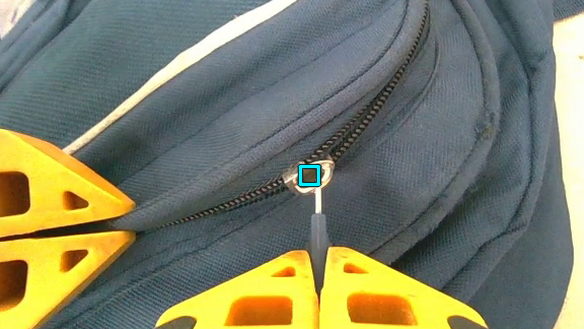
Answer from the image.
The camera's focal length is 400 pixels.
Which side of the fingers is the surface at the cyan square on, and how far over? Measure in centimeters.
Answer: left by 0.5 cm
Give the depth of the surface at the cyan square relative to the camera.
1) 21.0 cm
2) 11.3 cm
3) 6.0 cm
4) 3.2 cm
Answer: 2)
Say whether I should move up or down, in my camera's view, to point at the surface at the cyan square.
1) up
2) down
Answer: 1)
